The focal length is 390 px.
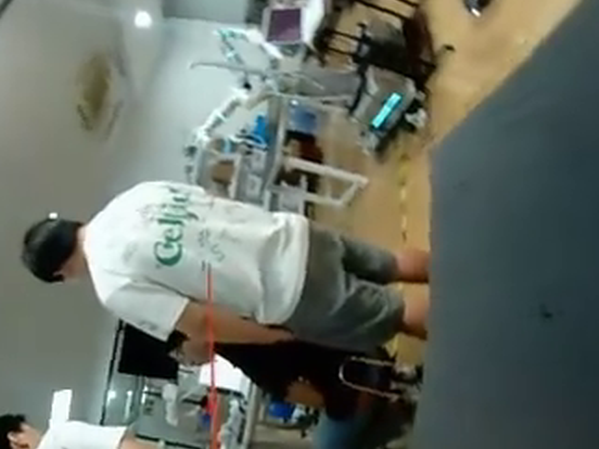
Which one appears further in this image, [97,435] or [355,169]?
[355,169]

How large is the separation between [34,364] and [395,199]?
11.181ft

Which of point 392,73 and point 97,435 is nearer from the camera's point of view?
point 97,435

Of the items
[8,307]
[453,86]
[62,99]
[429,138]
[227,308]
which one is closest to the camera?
[227,308]

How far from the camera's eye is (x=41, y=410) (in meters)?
3.044

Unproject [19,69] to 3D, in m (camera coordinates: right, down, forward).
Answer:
(-1.803, -1.205, 2.053)

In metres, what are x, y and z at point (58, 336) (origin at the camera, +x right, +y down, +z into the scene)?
(-2.506, 1.105, 3.399)

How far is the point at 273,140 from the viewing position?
297.9 centimetres

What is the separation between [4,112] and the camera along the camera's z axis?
199.8cm

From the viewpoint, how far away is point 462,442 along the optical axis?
1.050 ft

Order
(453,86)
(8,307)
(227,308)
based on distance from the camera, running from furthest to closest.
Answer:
(8,307)
(453,86)
(227,308)

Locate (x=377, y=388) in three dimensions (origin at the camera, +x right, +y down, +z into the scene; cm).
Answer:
(29.5, 56.0, 128.2)

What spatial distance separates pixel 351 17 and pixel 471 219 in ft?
13.538

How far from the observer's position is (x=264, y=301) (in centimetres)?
104.5

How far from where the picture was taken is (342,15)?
160.87 inches

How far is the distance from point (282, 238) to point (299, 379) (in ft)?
1.516

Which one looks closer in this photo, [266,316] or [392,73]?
[266,316]

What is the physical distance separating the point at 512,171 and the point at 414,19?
247.4cm

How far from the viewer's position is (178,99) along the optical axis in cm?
484.7

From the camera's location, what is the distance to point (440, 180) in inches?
20.05

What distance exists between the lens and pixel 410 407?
143.3 cm

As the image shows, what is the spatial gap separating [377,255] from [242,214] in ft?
1.525

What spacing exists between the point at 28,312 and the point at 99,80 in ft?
7.852
